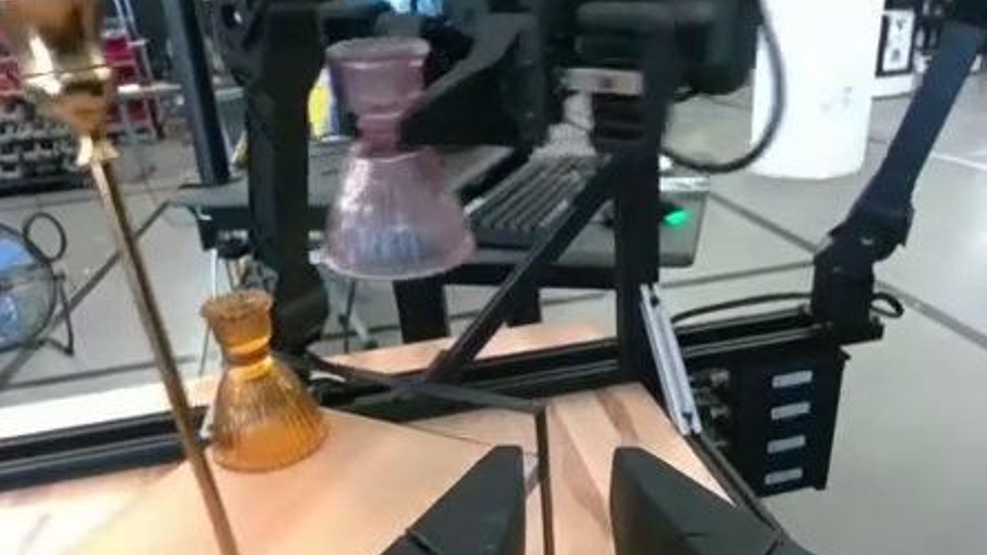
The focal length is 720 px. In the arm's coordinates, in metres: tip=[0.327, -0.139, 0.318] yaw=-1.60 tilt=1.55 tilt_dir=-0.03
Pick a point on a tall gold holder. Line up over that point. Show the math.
Tall gold holder: at (151, 327)
Where the gripper would land: below the picture
Gap right in the picture ≈ -0.128 m
Gap up in the picture ≈ 0.127 m
Picture right, in the arm's axes = (cos(yaw), sin(yaw)) = (cos(-1.60), sin(-1.60)) = (-0.029, -1.000)
Picture up, in the arm's axes = (-sin(yaw), cos(yaw)) = (1.000, -0.029)
Move = gap right × picture right + gap up × picture up = -0.128 × (-0.029, -1.000) + 0.127 × (1.000, -0.029) = (0.131, 0.124) m
New position = tip + move = (0.327, -0.139) + (0.131, 0.124) = (0.458, -0.015) m
Length of the move = √(0.131² + 0.124²) = 0.180 m
Lined up already (within 0.02 m)? 0.180 ≥ 0.02, so no
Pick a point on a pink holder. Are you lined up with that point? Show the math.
Pink holder: at (387, 167)
Where the gripper would land: below the picture
Gap right in the picture ≈ -0.059 m
Gap up in the picture ≈ 0.216 m
Picture right, in the arm's axes = (cos(yaw), sin(yaw)) = (cos(-1.60), sin(-1.60)) = (-0.029, -1.000)
Picture up, in the arm's axes = (-sin(yaw), cos(yaw)) = (1.000, -0.029)
Move = gap right × picture right + gap up × picture up = -0.059 × (-0.029, -1.000) + 0.216 × (1.000, -0.029) = (0.218, 0.053) m
New position = tip + move = (0.327, -0.139) + (0.218, 0.053) = (0.545, -0.086) m
Length of the move = √(0.218² + 0.053²) = 0.224 m
Lined up (within 0.02 m)? 0.224 ≥ 0.02, so no
